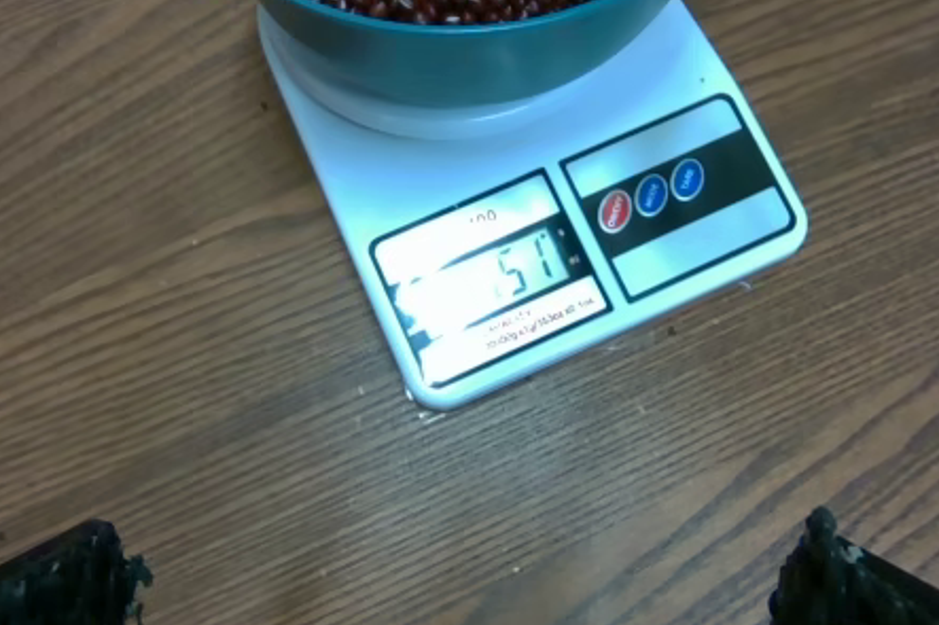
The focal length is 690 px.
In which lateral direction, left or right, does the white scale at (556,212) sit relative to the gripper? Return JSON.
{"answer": "right"}
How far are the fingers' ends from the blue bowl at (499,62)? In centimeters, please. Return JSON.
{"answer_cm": 13.2}
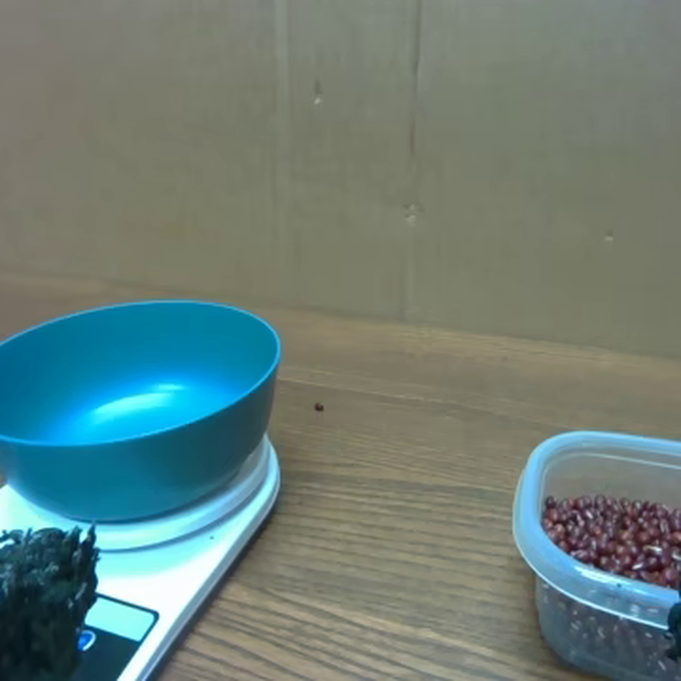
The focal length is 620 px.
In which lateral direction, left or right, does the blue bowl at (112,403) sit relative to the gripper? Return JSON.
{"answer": "left"}
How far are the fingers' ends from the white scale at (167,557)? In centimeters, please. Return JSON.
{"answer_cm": 25.8}
